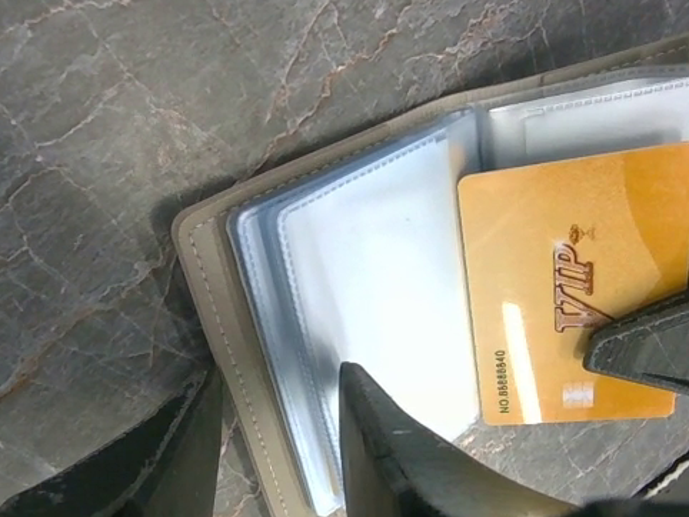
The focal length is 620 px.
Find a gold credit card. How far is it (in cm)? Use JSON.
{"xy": [575, 224], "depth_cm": 15.5}
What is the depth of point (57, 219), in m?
0.122
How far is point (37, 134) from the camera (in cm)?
11.5
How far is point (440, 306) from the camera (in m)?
0.165
